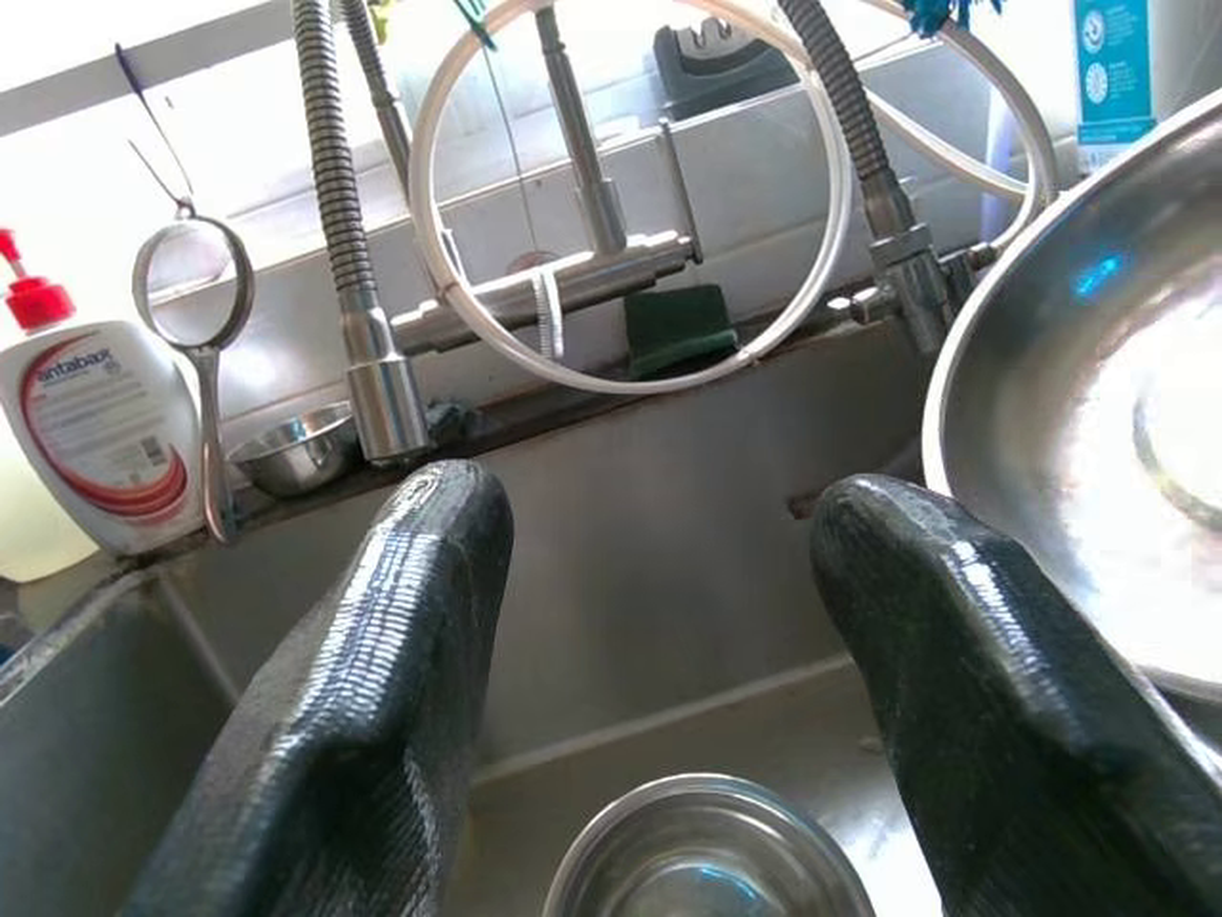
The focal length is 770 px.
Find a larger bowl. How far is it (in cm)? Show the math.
Location: (697, 849)
Endpoints: (571, 844), (839, 844)
Size in the image = 839 − 571 = 268 px
Physical size ≈ 12.5 cm
Distance from the camera = focal length × physical size / size in the image = 770 × 12.5 / 268 = 35.9 cm
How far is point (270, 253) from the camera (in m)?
0.470
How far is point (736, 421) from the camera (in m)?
0.457
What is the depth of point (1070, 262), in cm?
22.1
